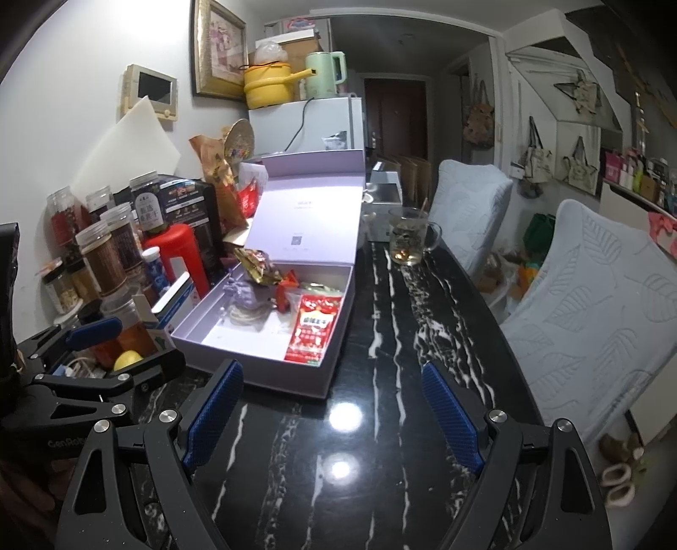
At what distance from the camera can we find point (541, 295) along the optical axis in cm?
46.9

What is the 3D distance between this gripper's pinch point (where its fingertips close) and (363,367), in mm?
212

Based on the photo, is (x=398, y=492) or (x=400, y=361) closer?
(x=398, y=492)

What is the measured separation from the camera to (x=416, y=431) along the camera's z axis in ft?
0.79

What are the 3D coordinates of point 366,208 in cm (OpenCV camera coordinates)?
(7.3, -17.7, 55.2)

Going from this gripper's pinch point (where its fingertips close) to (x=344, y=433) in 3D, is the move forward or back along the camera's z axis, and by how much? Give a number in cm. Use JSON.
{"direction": "forward", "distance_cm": 11.9}

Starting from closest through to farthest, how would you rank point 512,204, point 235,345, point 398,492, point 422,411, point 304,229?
point 398,492 < point 422,411 < point 235,345 < point 304,229 < point 512,204

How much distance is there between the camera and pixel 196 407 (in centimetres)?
7.7

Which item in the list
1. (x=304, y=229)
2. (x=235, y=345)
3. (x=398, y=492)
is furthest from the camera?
(x=304, y=229)

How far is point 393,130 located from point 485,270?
9.260 ft

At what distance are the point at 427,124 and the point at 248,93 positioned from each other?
125.46 inches

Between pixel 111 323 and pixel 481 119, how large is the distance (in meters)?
2.48

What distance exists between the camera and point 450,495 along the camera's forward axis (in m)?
0.17

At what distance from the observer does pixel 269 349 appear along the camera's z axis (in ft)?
1.18

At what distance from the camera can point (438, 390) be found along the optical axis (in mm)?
99

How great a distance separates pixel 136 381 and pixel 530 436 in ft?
0.56

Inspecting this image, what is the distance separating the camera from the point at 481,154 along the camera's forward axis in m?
1.83

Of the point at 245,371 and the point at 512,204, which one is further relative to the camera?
the point at 512,204

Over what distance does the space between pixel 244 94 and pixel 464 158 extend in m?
2.58

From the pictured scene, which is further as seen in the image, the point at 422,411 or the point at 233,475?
the point at 422,411

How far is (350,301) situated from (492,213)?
1.589 feet

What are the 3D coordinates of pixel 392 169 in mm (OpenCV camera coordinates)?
(285, -574, 1140)

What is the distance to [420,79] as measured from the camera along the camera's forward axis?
271.8 centimetres

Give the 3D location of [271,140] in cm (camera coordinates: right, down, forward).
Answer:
(-27.7, -66.9, 102.0)

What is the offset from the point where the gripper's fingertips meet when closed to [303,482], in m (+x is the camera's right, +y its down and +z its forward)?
(-0.030, 0.151, 0.072)

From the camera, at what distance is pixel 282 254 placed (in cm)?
46.8

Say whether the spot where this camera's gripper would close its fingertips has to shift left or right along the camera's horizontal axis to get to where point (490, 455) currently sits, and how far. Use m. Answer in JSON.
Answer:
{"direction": "right", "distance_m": 0.047}
